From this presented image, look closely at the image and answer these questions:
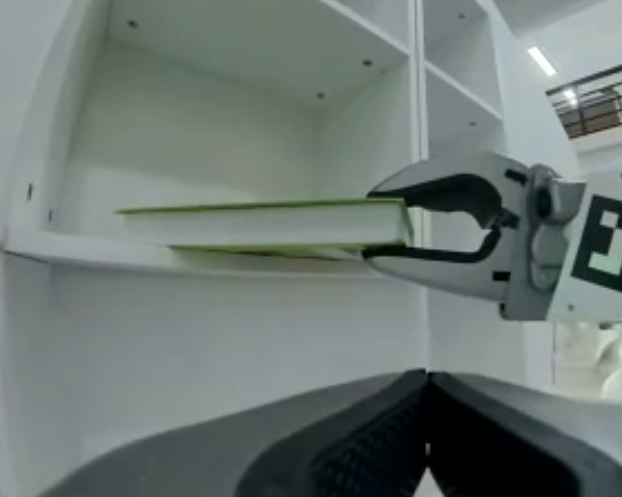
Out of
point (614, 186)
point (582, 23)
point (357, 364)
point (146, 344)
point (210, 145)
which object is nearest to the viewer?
point (614, 186)

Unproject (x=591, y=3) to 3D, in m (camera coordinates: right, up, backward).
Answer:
(3.359, 3.179, -2.573)

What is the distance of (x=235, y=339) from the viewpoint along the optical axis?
523mm

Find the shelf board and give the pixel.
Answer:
(134, 266)

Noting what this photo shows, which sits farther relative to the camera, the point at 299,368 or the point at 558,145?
the point at 558,145

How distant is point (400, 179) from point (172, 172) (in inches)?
14.78

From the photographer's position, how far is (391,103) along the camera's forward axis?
0.45m

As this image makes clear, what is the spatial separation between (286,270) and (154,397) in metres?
0.30

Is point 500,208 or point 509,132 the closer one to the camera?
point 500,208

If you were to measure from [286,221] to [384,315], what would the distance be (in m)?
0.49

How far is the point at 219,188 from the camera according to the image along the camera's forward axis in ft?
1.71

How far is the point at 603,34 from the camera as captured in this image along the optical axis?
112.24 inches

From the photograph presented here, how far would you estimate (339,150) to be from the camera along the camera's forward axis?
0.55m

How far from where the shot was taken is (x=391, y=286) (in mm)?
687

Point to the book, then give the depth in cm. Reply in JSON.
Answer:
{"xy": [268, 223], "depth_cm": 24.3}

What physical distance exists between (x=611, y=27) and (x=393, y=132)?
524.7cm

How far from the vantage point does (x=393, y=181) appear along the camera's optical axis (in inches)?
8.94

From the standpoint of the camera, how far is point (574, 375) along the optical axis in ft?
3.47

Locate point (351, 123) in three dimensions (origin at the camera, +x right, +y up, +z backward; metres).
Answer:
(0.058, 0.203, -0.526)
